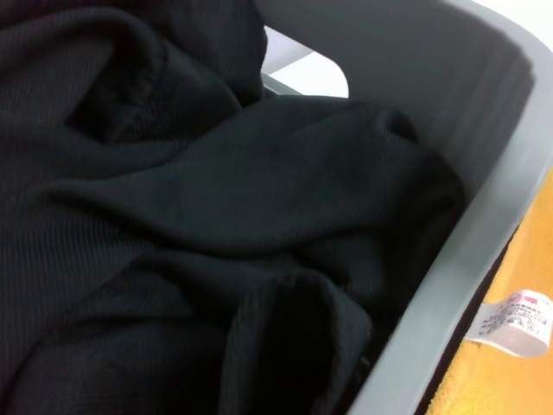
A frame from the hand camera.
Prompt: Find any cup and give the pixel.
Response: not in view

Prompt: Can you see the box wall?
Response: yes

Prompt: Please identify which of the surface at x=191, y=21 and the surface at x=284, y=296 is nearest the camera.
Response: surface at x=284, y=296

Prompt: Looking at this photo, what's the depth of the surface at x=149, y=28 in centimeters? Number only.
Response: 16.9

